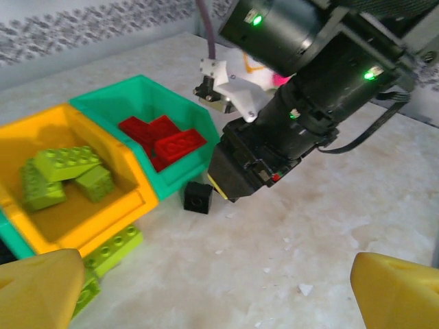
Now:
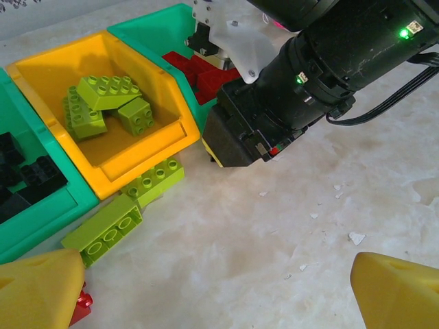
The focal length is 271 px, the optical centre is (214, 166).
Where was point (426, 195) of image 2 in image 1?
[362, 241]
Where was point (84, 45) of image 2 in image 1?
[42, 117]
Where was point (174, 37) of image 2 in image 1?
[132, 103]
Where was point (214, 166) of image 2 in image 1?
[172, 226]
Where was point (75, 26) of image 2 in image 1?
[35, 89]
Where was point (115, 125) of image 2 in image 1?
[74, 191]
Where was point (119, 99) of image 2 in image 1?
[78, 169]
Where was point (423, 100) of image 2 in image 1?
[354, 152]
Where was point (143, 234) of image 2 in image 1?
[100, 305]
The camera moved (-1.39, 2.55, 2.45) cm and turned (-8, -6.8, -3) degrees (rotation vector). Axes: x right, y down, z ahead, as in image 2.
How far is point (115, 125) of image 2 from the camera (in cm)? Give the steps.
In image 1: (74, 191)
Lens distortion: small
Corrected for the turn = (74, 191) rotated by (8, 6.8, 3) degrees = (113, 147)
Shift in y = 147 − 125 = 22 px
Pixels from centre = 147 − 166 = -19 px
Depth = (focal length × move down − pixels from centre × move ahead) ÷ shift = (271 × 2.55 − (-19) × 2.45) ÷ 22 = (691.05 − (-46.55)) ÷ 22 = 737.6 ÷ 22 = 33.5 cm
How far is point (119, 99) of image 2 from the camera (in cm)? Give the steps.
In image 1: (78, 169)
Lens distortion: small
Corrected for the turn = (78, 169) rotated by (8, 6.8, 3) degrees = (116, 126)
Shift in y = 126 − 99 = 27 px
Pixels from centre = 126 − 166 = -40 px
Depth = (focal length × move down − pixels from centre × move ahead) ÷ shift = (271 × 2.55 − (-40) × 2.45) ÷ 27 = (691.05 − (-98)) ÷ 27 = 789.05 ÷ 27 = 29.2 cm
